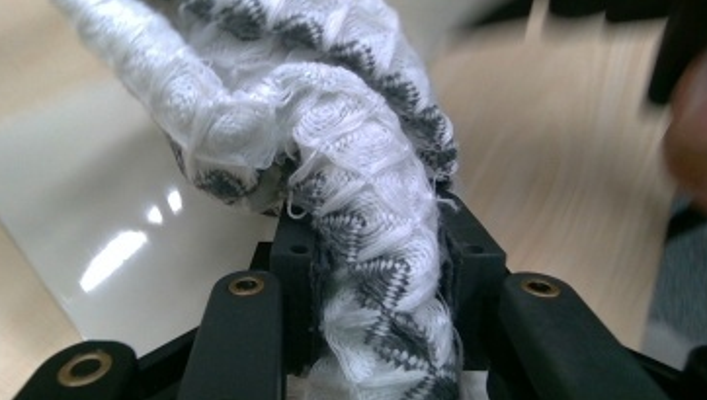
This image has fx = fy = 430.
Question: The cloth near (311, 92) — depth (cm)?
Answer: 7.8 centimeters

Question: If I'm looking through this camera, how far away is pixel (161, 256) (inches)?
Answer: 4.8 inches

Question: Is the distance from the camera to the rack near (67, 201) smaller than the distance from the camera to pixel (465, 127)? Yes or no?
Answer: Yes

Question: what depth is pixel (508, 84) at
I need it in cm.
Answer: 19.3 centimeters

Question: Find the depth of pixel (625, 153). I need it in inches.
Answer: 7.2 inches

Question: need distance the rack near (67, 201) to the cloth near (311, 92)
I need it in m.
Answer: 0.095 meters

